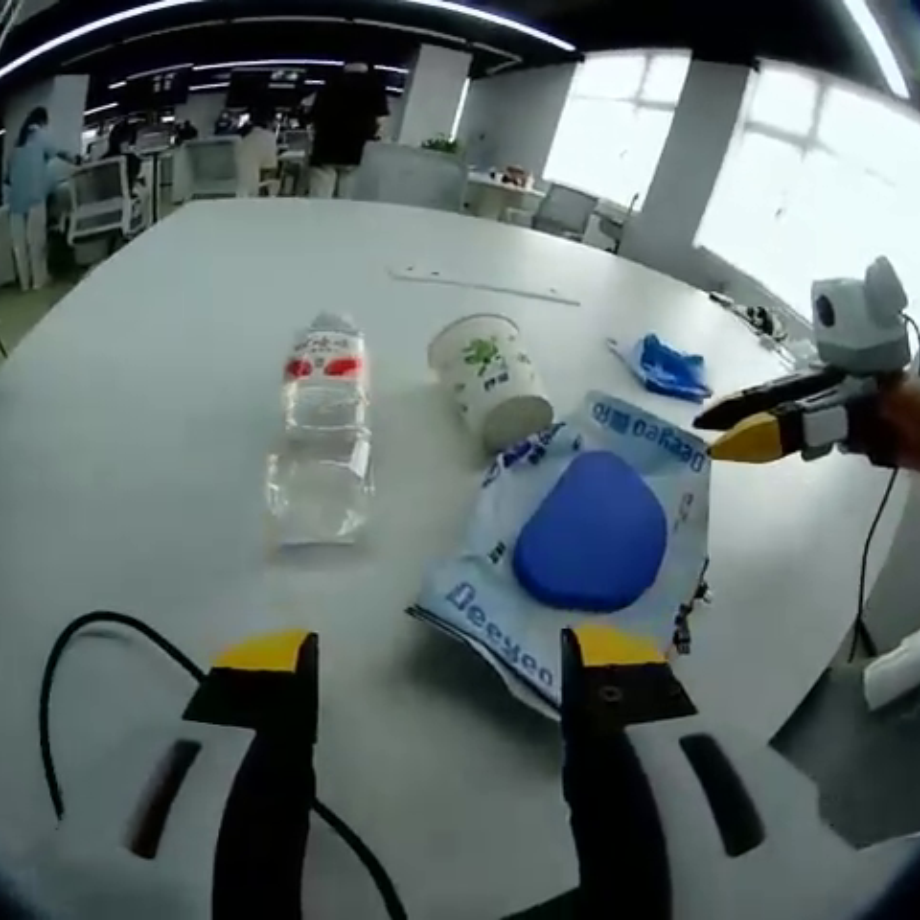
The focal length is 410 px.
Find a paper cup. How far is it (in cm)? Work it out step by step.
Location: (480, 363)
Edge pixels: (456, 398), (529, 358)
Apparent size = sqrt((529 - 456)^2 + (398 - 358)^2) = 83 px
True size ≈ 5.4 cm
Depth = focal length * true size / apparent size = 410 * 5.4 / 83 = 26.7 cm
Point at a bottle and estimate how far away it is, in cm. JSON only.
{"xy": [319, 470], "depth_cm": 19.1}
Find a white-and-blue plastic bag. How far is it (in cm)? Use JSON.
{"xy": [472, 598], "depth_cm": 15.4}
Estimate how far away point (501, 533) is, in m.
0.190
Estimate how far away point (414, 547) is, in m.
0.204
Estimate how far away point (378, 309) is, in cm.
39.5
